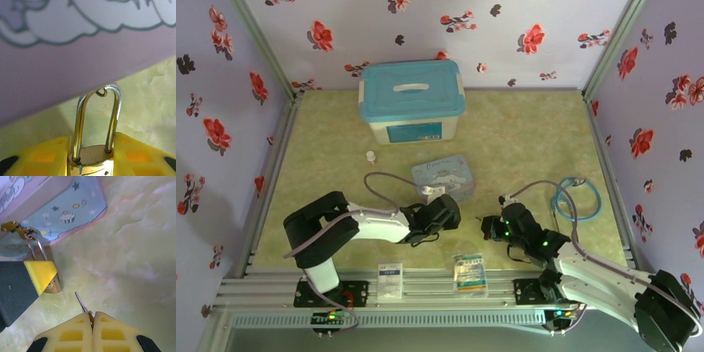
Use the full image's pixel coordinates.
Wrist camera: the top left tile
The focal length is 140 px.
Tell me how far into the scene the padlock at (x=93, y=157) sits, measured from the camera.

around 0.080 m

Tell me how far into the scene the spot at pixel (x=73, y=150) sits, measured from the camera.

around 0.077 m

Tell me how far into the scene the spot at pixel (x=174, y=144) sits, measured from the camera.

around 0.151 m

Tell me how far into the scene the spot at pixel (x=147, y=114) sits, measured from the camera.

around 0.138 m

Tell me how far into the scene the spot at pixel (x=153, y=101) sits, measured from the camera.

around 0.143 m

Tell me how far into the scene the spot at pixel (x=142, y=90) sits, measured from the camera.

around 0.138 m

